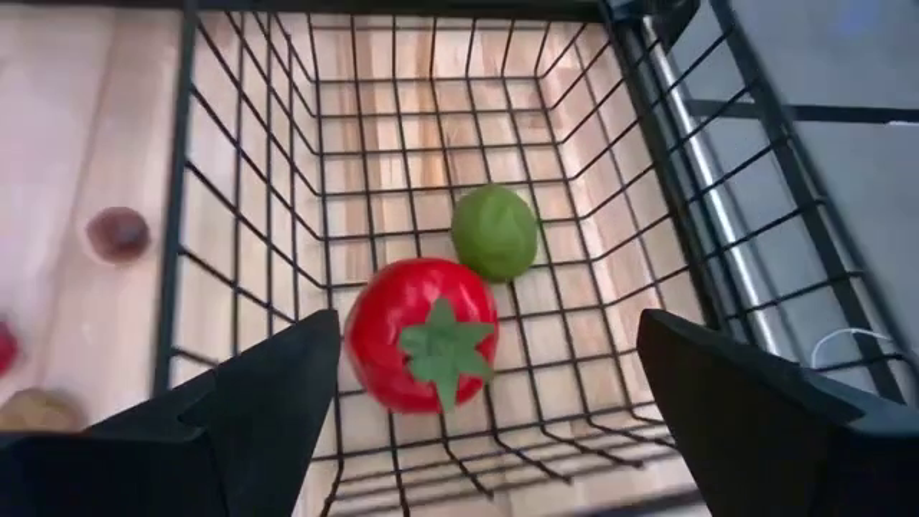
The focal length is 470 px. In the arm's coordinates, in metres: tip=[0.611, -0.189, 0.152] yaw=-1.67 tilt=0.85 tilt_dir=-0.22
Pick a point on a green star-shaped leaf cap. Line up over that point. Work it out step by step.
Green star-shaped leaf cap: pixel (438, 342)
Going straight down, the gripper lands at: (452, 405)
Offset right in the image ≈ -0.007 m
Offset up in the image ≈ 0.022 m
Image right, in the arm's axes = (cos(yaw), sin(yaw)) = (cos(-1.67), sin(-1.67)) = (-0.099, -0.995)
Image up, in the arm's axes = (-sin(yaw), cos(yaw)) = (0.995, -0.099)
Move = offset right × image right + offset up × image up = -0.007 × (-0.099, -0.995) + 0.022 × (0.995, -0.099) = (0.023, 0.005) m
Goal = tip + move = (0.611, -0.189) + (0.023, 0.005) = (0.634, -0.184) m
Distance to move = √(0.023² + 0.005²) = 0.024 m
Already lined up (within 0.02 m)? 0.024 ≥ 0.02, so no
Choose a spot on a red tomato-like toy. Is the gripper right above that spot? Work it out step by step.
Red tomato-like toy: pixel (422, 318)
Going straight down, the gripper lands at: (452, 405)
Offset right in the image ≈ -0.014 m
Offset up in the image ≈ 0.031 m
Image right, in the arm's axes = (cos(yaw), sin(yaw)) = (cos(-1.67), sin(-1.67)) = (-0.099, -0.995)
Image up, in the arm's axes = (-sin(yaw), cos(yaw)) = (0.995, -0.099)
Move = offset right × image right + offset up × image up = -0.014 × (-0.099, -0.995) + 0.031 × (0.995, -0.099) = (0.032, 0.011) m
Goal = tip + move = (0.611, -0.189) + (0.032, 0.011) = (0.643, -0.178) m
Distance to move = √(0.032² + 0.011²) = 0.034 m
Lined up (within 0.02 m)? 0.034 ≥ 0.02, so no
